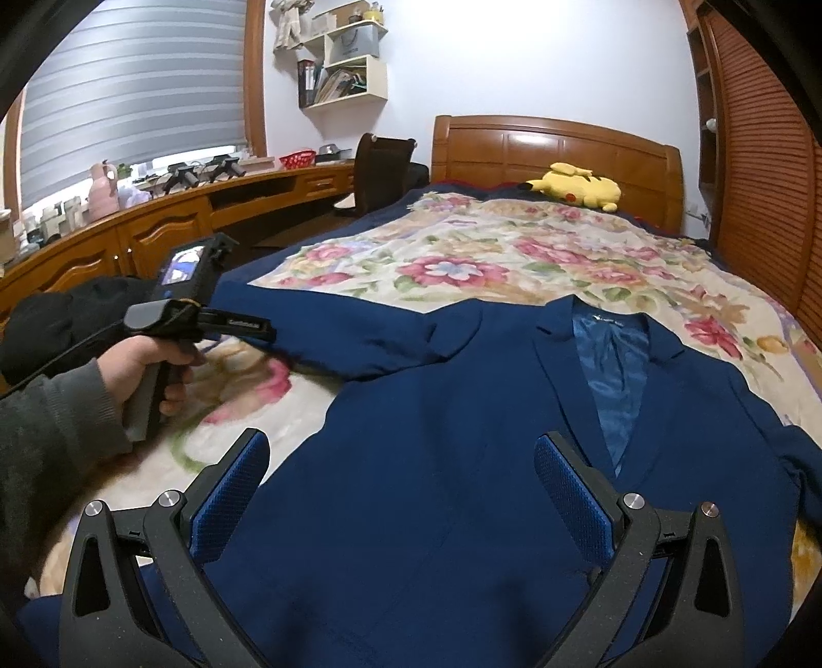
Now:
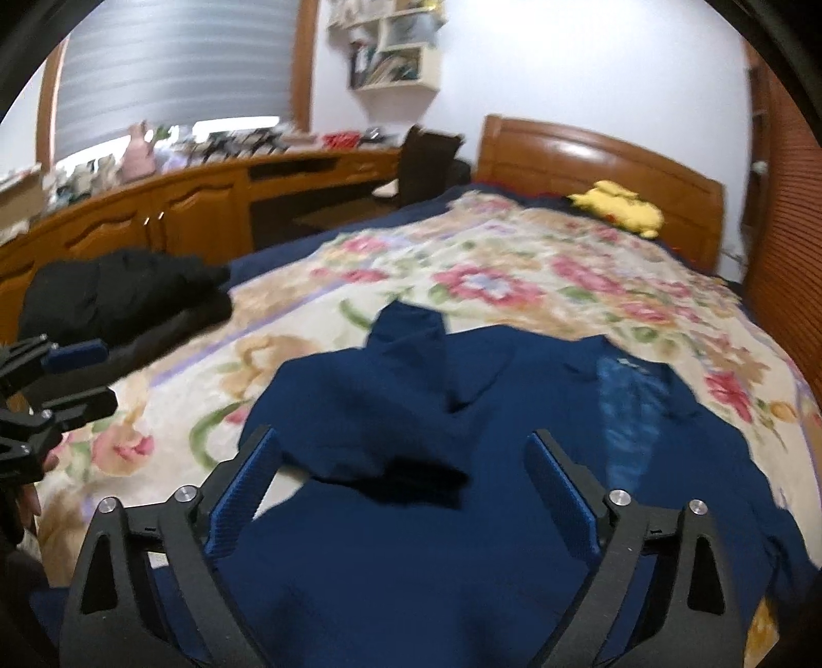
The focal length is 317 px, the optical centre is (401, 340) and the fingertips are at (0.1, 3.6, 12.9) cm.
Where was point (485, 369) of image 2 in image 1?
[456, 339]
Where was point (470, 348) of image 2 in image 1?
[439, 324]
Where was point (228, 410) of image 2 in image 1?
[204, 413]
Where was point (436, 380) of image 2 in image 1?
[408, 356]
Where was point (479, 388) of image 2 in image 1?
[451, 353]
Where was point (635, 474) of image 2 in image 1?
[626, 418]
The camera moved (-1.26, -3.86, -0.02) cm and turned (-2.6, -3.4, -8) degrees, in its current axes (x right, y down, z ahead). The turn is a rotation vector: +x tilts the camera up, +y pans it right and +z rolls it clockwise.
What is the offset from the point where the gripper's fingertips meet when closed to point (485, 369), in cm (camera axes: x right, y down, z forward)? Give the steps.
Same point in image 1: (456, 339)
Lens distortion: small
Corrected for the turn = (456, 339) rotated by (2.6, 3.4, 8) degrees = (476, 334)
Shift in y = 334 - 369 = -35 px
Pixels from centre = 334 - 340 = -6 px
Depth = (focal length × move down - pixels from centre × move ahead) / shift = (317 × (-3.86) - (-6) × (-0.02)) / (-35) = (-1223.62 - 0.12) / (-35) = -1223.74 / (-35) = 35.0 cm
Right of the camera ≈ 9.5 cm
Down from the camera ≈ 3.2 cm
From the fingertips = (right, down, depth) - fingertips = (9.5, 3.2, 35.0) - (0.1, 3.6, 12.9) = (9.4, -0.4, 22.1) cm
Between the fingers? no
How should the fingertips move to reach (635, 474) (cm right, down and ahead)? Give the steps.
Same point in image 1: (626, 418)
Lens distortion: too large to triangulate
Depth ≈ 23.0 cm
Right of the camera ≈ 23.2 cm
Down from the camera ≈ 13.3 cm
From the fingertips = (right, down, depth) - fingertips = (23.2, 13.3, 23.0) - (0.1, 3.6, 12.9) = (23.1, 9.7, 10.1) cm
Between the fingers? no
